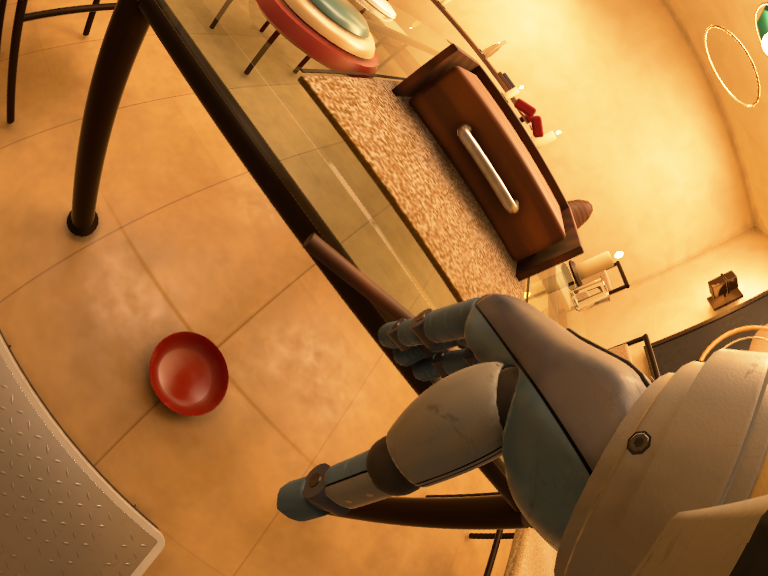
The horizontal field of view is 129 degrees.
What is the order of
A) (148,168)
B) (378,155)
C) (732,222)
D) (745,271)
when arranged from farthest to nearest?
(732,222) > (745,271) > (148,168) > (378,155)

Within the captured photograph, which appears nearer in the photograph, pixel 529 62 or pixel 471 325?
pixel 471 325

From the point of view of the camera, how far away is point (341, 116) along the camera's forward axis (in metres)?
0.276

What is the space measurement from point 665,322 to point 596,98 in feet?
7.802

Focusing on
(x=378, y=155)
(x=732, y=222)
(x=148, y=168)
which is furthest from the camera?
(x=732, y=222)

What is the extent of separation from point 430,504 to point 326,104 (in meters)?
0.703

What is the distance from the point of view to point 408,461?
0.079m

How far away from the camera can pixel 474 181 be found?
1.445 ft

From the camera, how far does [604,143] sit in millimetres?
2860

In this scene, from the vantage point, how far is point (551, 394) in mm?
61

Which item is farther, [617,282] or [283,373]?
[617,282]

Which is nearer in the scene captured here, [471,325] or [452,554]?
[471,325]

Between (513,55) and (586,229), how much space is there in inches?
81.93

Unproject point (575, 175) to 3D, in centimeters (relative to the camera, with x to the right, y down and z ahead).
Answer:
(207.5, -121.9, 317.5)

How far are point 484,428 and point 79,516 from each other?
0.731m

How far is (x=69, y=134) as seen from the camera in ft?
2.183

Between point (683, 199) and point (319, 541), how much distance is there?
4.356 meters

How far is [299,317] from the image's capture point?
1140 millimetres

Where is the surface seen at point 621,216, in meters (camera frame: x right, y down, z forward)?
(2.663, -0.802, 3.142)

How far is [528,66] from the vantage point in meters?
2.798

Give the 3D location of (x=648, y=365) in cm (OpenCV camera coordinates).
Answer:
(240.2, 70.4, 240.6)

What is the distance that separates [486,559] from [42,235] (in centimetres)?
222.0

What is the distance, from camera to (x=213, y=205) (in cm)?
103.0
